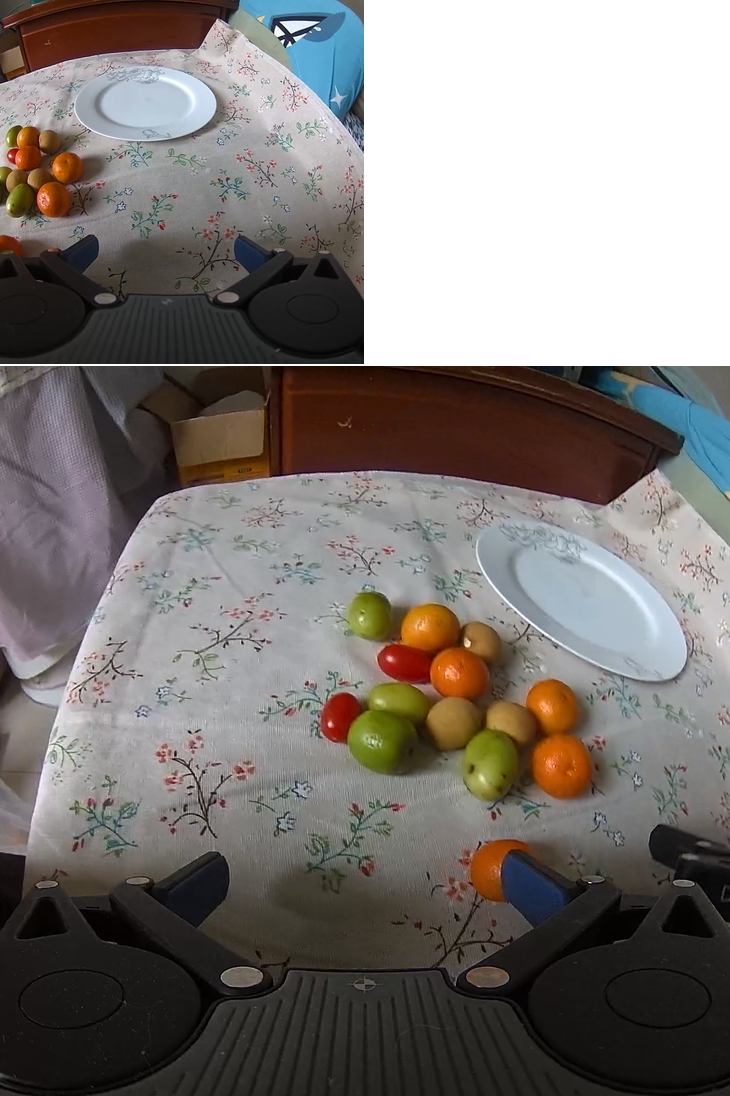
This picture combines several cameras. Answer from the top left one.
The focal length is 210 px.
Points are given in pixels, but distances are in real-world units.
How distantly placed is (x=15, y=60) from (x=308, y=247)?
747 millimetres

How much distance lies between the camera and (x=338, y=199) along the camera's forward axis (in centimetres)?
20.8

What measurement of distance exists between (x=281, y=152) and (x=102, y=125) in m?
0.23

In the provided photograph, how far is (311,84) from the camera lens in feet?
0.68

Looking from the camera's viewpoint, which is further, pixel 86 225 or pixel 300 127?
pixel 300 127

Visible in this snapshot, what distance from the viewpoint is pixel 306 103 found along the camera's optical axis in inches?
8.70

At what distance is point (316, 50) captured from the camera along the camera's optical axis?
180 mm

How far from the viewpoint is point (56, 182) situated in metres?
0.16

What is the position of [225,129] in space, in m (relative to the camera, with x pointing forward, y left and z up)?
(0.264, -0.057, 0.069)

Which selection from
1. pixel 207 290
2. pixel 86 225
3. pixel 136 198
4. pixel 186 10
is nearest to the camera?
pixel 207 290

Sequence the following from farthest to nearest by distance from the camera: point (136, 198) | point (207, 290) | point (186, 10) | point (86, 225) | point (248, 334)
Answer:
point (186, 10) > point (136, 198) > point (86, 225) > point (207, 290) > point (248, 334)

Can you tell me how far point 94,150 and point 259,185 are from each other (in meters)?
0.19

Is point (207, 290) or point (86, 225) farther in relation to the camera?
point (86, 225)

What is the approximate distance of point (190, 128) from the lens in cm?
24.4

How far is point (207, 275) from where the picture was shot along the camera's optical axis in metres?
0.16

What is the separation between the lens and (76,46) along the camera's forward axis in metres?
0.33

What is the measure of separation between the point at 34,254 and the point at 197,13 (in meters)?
0.48

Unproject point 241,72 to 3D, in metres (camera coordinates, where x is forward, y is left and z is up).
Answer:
(0.334, -0.112, 0.201)

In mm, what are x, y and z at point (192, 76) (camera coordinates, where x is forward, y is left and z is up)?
(337, -22, 188)

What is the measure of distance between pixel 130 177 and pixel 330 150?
0.24 metres

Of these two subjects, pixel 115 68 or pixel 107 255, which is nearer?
pixel 107 255

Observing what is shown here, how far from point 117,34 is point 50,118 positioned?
0.778ft

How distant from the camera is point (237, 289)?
6.1 cm
